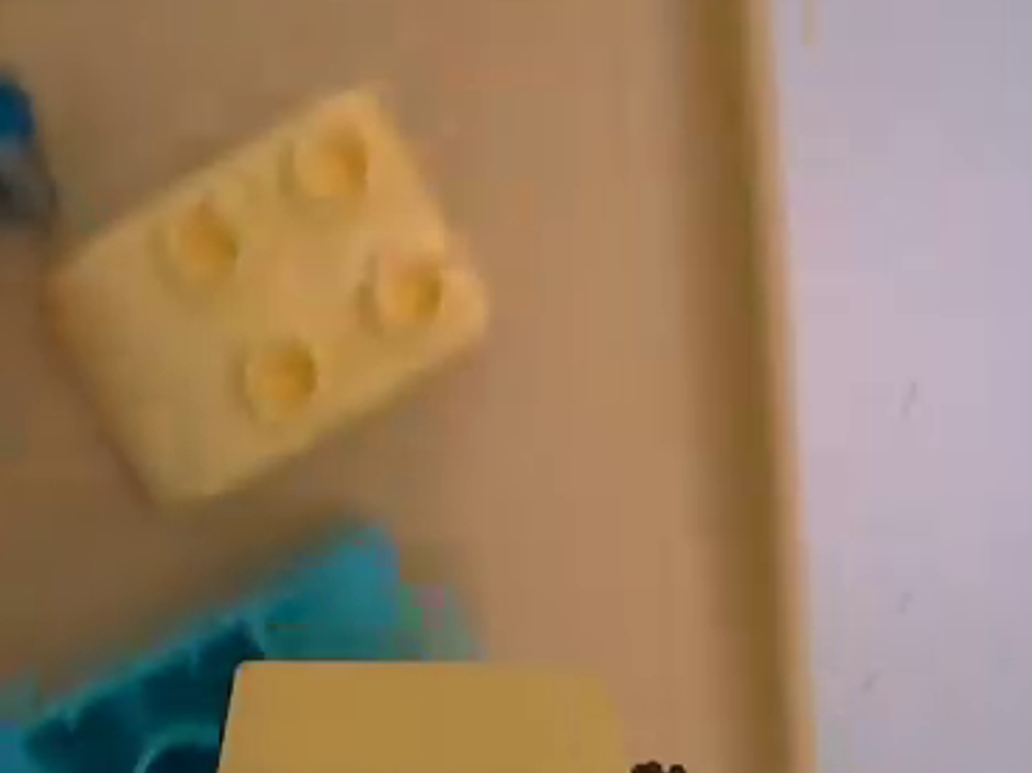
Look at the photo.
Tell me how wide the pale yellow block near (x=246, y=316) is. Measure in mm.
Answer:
46 mm
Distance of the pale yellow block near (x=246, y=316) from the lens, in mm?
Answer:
128 mm
